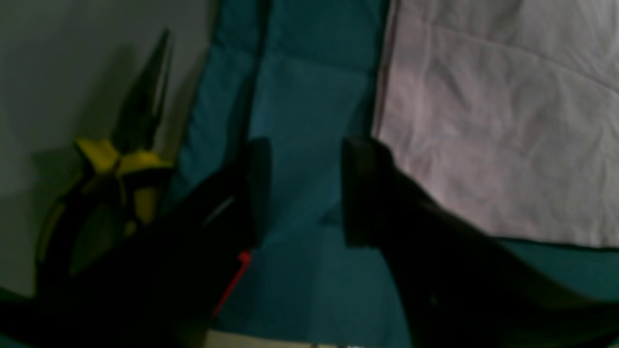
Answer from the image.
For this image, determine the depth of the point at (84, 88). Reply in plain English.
Looking through the camera, the point at (84, 88) is about 15.8 cm away.
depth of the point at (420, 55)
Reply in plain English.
The point at (420, 55) has a depth from the camera of 18.1 cm.
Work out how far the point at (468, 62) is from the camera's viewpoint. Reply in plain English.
From where the picture was taken, the point at (468, 62) is about 18.5 cm away.
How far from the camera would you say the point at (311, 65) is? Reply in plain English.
The distance between the lens and the point at (311, 65) is 17.2 cm.
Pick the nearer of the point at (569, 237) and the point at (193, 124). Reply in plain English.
Measured from the camera, the closer of the point at (569, 237) and the point at (193, 124) is the point at (193, 124).
